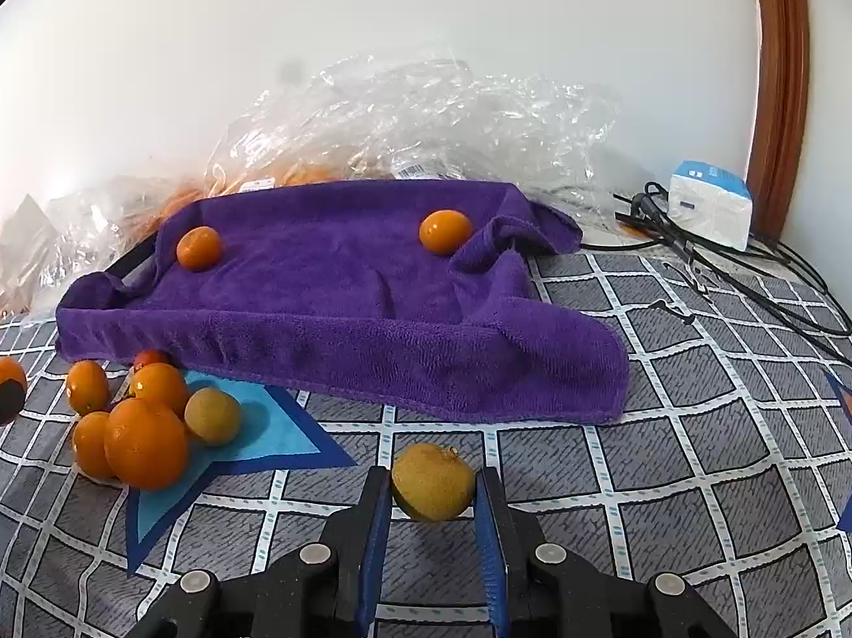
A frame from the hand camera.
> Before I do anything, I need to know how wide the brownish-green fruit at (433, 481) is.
23 mm
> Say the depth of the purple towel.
232 mm
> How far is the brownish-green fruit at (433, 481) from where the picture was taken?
107 mm
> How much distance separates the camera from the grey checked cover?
125 mm
